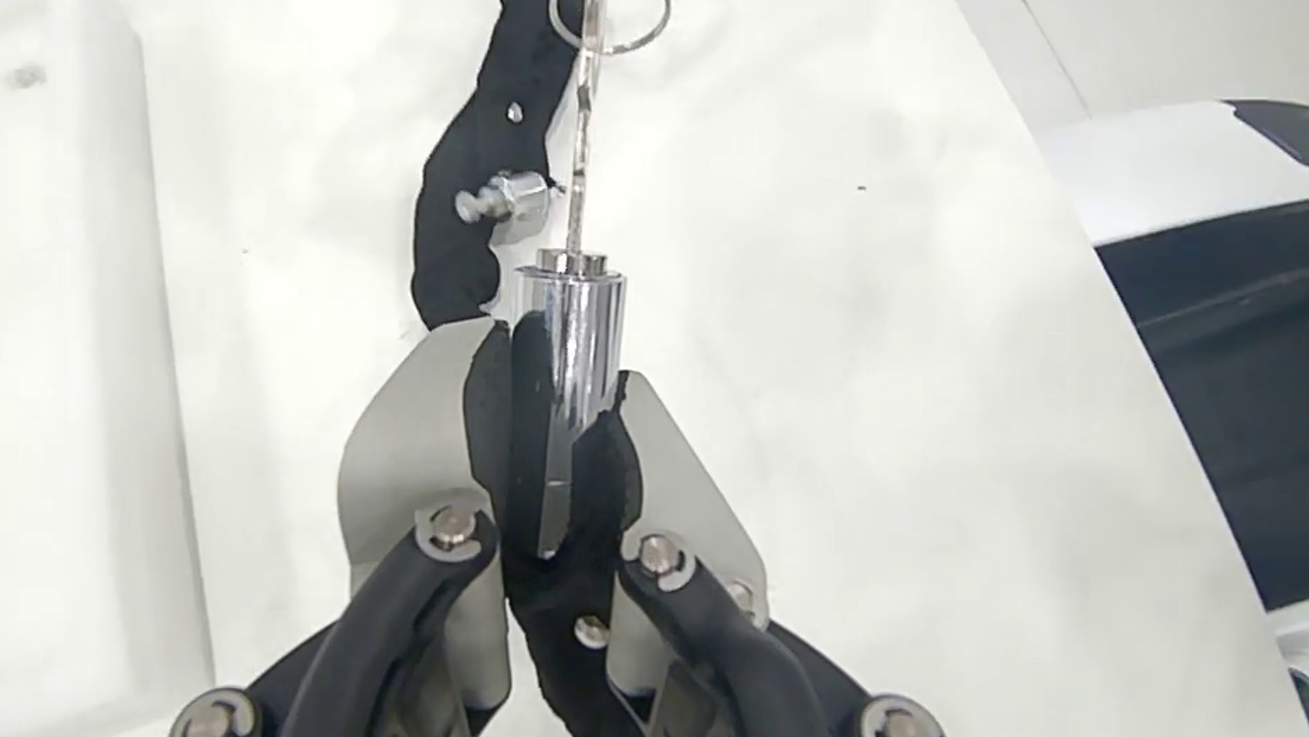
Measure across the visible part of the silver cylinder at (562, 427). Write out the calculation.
Real size ≈ 5.3 cm
Opposite edges: (555, 553), (573, 254)
Apparent size = √((573 − 555)² + (553 − 254)²) = 300 px
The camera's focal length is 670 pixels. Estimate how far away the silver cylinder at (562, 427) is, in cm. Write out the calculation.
Distance = focal length × real size ÷ apparent size = 670 × 5.3 ÷ 300 = 11.8 cm
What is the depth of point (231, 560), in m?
0.227
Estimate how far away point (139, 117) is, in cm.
28.6
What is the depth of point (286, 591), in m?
0.223
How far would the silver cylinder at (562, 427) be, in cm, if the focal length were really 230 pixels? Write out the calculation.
Distance = focal length × real size ÷ apparent size = 230 × 5.3 ÷ 300 = 4.1 cm
